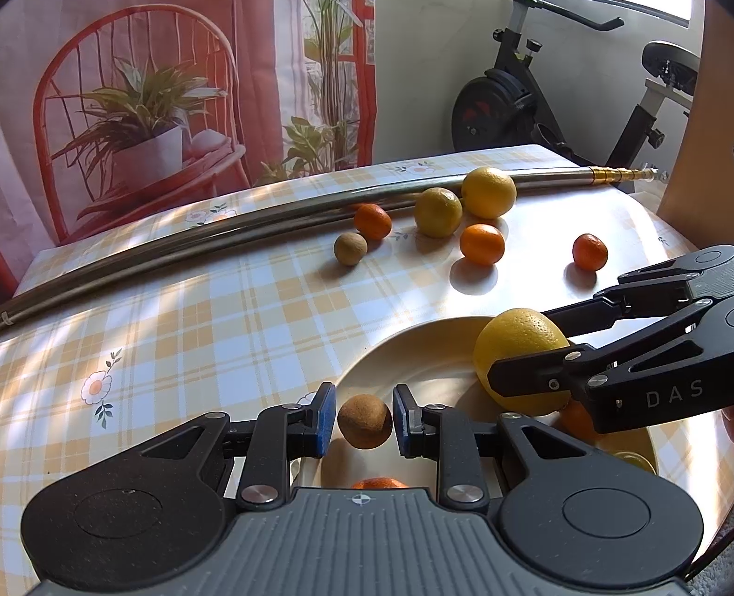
which one closer to camera, the cream plate at [392, 348] or the metal pole at [229, 236]? Tell me briefly. The cream plate is closest.
which one closer to camera, the checked-cloth table at [191, 319] or point [570, 233]? Tell me briefly. The checked-cloth table at [191, 319] is closest.
which one closer to camera, point [84, 306] or point [137, 157]? Tell me briefly. Point [84, 306] is closest.
which one closer to camera, point [252, 311] or point [313, 234]? Tell me briefly. Point [252, 311] is closest.
which one closer to camera, point [243, 328] or point [204, 443]? Tell me briefly. Point [204, 443] is closest.
Distance, the metal pole at [229, 236] to the cream plate at [392, 348] in metres? No need to be exact. Tell me briefly. Best guess: 0.20 m.
how far point [313, 234] from point [137, 157]
Give it in metres. No need to be exact. Tell me briefly. About 0.41 m, straight-line.
